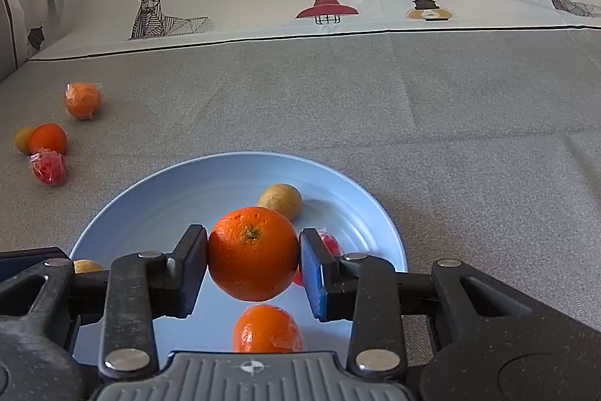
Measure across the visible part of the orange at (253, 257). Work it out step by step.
Actual size ≈ 3.2 cm
Edge pixels: (253, 207), (253, 300)
Apparent size = 300 - 207 = 93 px
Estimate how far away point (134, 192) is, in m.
0.29
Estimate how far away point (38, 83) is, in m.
0.51
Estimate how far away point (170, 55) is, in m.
0.52
